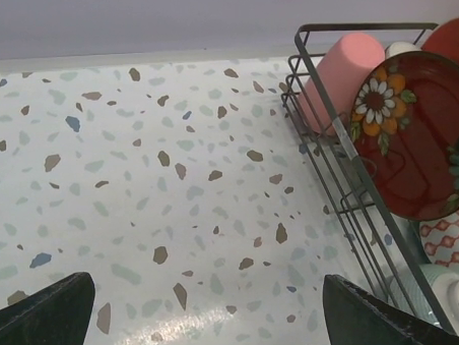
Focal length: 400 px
The pink cup sideways from the fingers: how far?
=> I need to move sideways to line up with the pink cup, and the move is 5.6 inches to the right.
What is the projected distance from the fingertips to the pink cup along the approach direction?
=> Measured along the approach axis, the fingertips are short of the pink cup by 12.6 inches.
